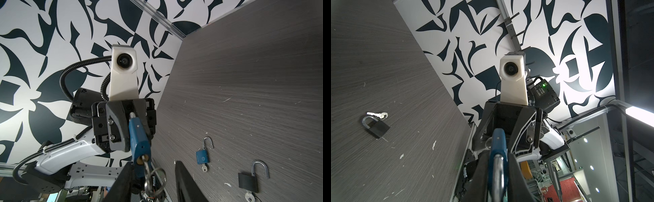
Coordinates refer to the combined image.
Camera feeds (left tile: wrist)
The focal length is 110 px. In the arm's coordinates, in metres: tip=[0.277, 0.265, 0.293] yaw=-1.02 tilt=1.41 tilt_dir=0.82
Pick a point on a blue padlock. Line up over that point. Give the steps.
Blue padlock: pixel (140, 140)
Going straight down, the gripper lands at: (152, 167)
Offset right in the picture ≈ 0.008 m, ignoring height (the point only appears left of the landing spot because of the viewpoint)
Offset up in the picture ≈ 0.014 m
Picture right, in the arm's axes = (cos(yaw), sin(yaw)) = (cos(-1.02), sin(-1.02)) = (0.523, -0.852)
Picture up, in the arm's axes = (-sin(yaw), cos(yaw)) = (0.852, 0.523)
Move = offset right × picture right + offset up × picture up = 0.008 × (0.523, -0.852) + 0.014 × (0.852, 0.523) = (0.016, 0.001) m
Target = tip + move = (0.277, 0.265) + (0.016, 0.001) = (0.293, 0.266) m
Distance to move = √(0.016² + 0.001²) = 0.016 m
Already lined up (within 0.02 m)? 0.016 < 0.02, so yes
